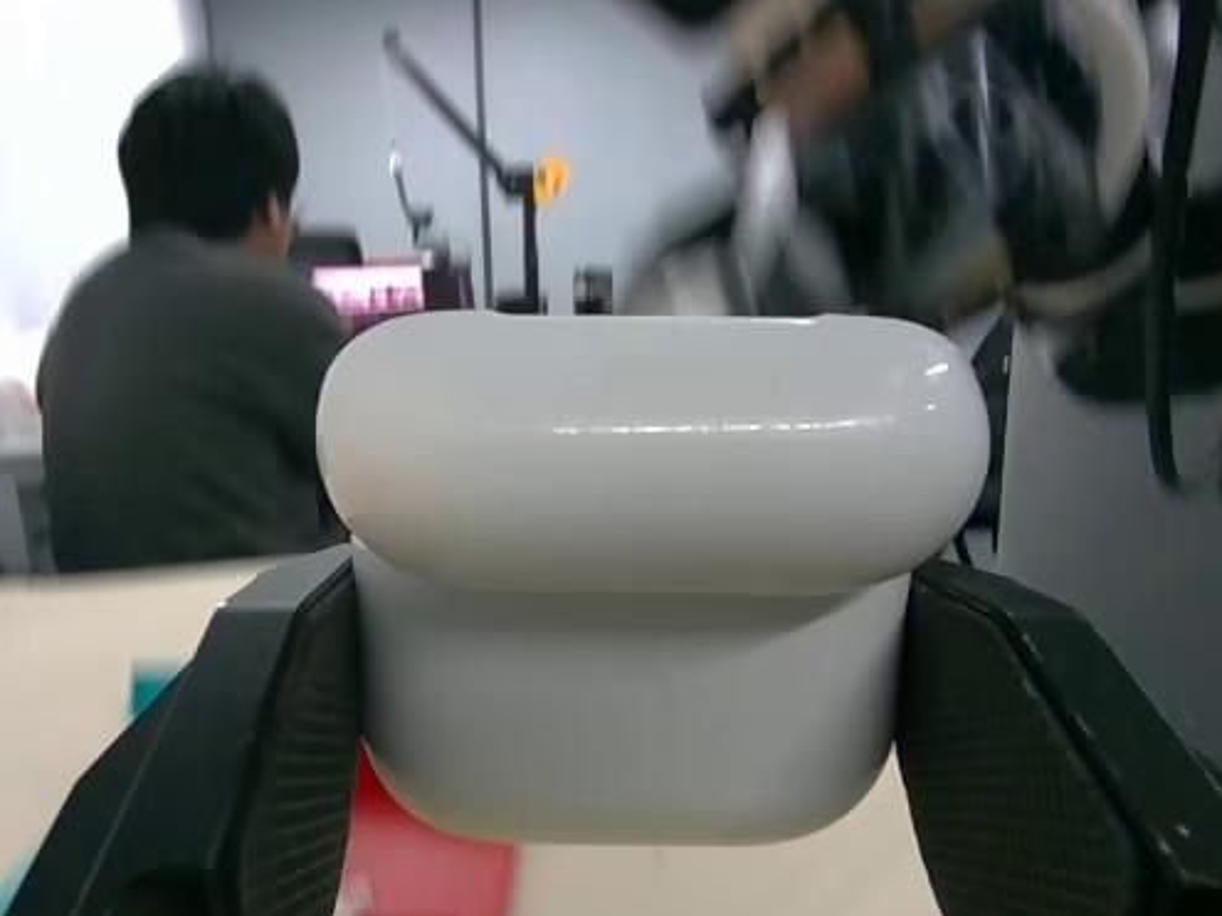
What's the case's width? Round it. Answer: Approx. 5 cm.
Who's farther from the camera here, the seated person or the case? Answer: The seated person.
If you stretched a string from the seated person straight to the case, how long would it be? Round it. Answer: Approx. 90 cm.
